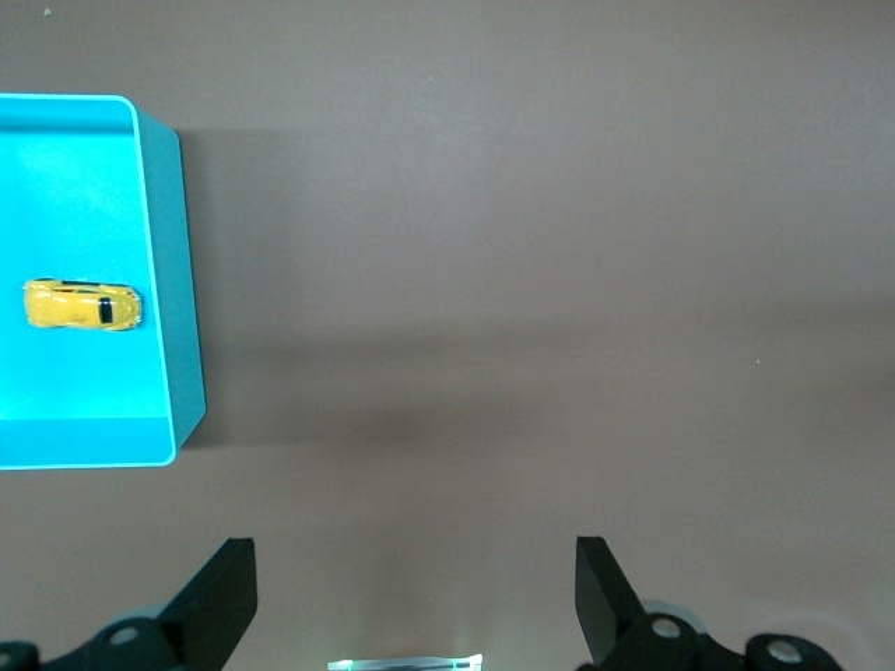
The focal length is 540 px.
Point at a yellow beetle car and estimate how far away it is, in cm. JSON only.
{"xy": [53, 301], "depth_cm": 52.1}
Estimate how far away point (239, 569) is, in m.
0.14
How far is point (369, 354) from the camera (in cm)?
59.0
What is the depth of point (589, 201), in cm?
56.6
